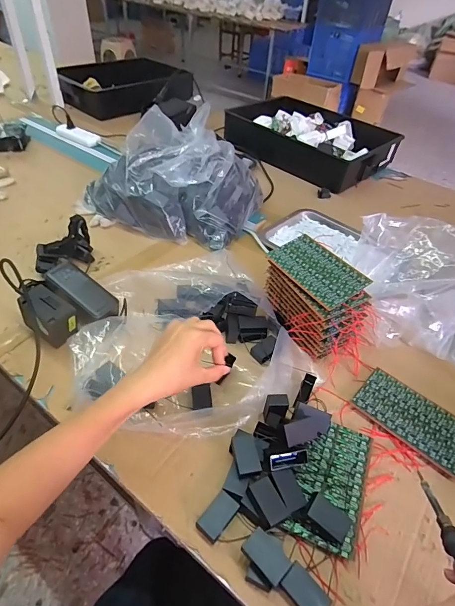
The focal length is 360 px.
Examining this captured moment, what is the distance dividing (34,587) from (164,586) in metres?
0.670

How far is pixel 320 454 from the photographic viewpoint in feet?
1.597

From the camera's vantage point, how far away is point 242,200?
857 millimetres

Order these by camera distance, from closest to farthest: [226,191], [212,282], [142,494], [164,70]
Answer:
[142,494]
[212,282]
[226,191]
[164,70]

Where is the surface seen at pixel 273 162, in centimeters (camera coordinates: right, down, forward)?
(14.2, -43.3, 112.1)

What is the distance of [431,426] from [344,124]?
992mm

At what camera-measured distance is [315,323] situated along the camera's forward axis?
565 millimetres

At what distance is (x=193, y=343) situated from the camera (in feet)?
1.472

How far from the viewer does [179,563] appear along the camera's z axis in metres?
0.558

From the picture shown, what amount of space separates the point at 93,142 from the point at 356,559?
1263 millimetres

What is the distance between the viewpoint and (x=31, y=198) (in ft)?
3.020

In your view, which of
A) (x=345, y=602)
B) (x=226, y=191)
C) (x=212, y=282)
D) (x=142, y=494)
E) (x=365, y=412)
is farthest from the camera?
(x=226, y=191)

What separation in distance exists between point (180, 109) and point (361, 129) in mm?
615

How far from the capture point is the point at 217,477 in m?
0.460

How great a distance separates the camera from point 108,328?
1.923ft

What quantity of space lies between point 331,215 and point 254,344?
506 mm

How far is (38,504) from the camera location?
0.381m

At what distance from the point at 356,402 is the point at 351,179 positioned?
29.21 inches

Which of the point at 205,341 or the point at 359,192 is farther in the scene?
the point at 359,192

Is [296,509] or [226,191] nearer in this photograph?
[296,509]

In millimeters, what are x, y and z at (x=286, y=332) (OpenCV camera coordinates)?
(99, 50, 611)

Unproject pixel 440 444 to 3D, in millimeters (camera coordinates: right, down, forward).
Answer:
(299, 199, 510)

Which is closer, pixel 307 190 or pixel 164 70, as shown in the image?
pixel 307 190
